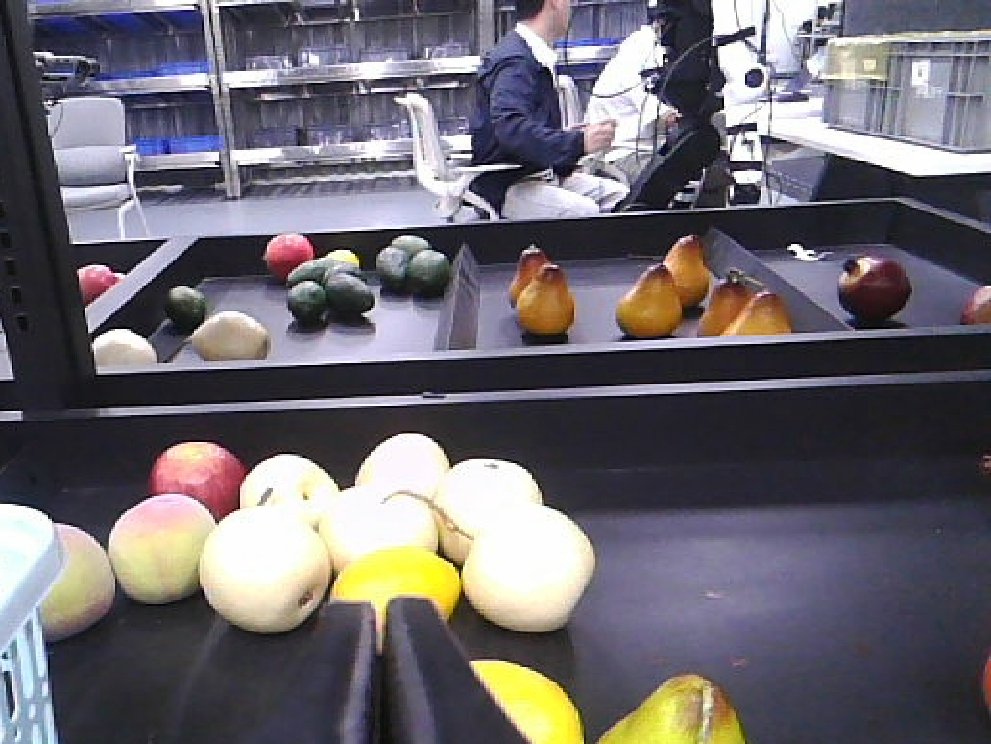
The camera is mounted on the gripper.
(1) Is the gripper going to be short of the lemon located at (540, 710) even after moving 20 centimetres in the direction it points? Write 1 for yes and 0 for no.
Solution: 1
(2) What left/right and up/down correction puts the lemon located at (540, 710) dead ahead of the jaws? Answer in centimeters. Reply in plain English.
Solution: The lateral and vertical move bringing the gripper in line with the lemon located at (540, 710) is 8.2 centimetres to the right and 21.5 centimetres down.
